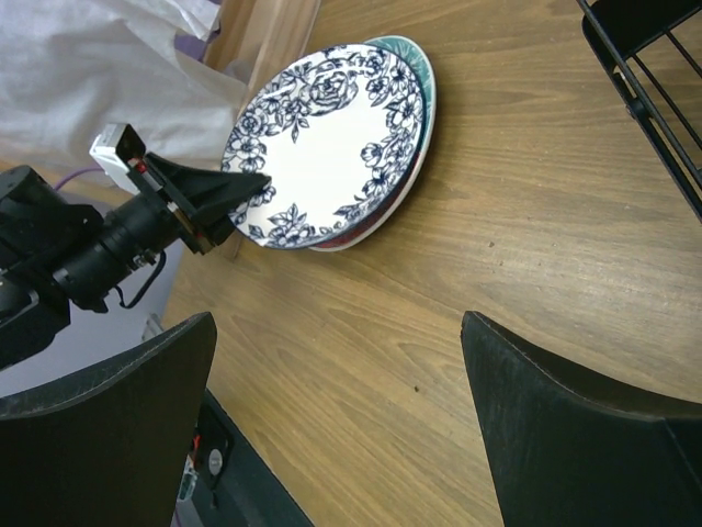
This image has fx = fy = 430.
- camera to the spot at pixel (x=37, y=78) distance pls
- Somewhere near 43.2 centimetres.
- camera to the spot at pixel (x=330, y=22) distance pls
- Somewhere near 54.0 centimetres.
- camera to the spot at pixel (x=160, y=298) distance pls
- Somewhere near 79.9 centimetres.
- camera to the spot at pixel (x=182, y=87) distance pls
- Somewhere near 50.0 centimetres.
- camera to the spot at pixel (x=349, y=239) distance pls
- Somewhere near 37.2 centimetres.
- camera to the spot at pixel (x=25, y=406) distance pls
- Somewhere near 7.3 centimetres.
